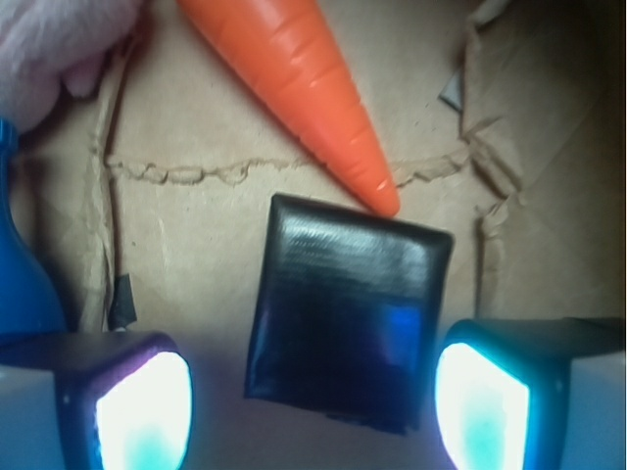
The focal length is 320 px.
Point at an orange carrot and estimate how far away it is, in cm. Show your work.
Location: (277, 43)
Edge pixels: (277, 115), (342, 57)
Size in the image = sqrt((342 - 277)^2 + (115 - 57)^2) = 87 px
Real size: about 2.1 cm
Depth = focal length * real size / size in the image = 320 * 2.1 / 87 = 7.7 cm
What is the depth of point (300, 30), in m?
0.072
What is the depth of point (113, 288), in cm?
8.7
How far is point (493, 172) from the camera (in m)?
0.088
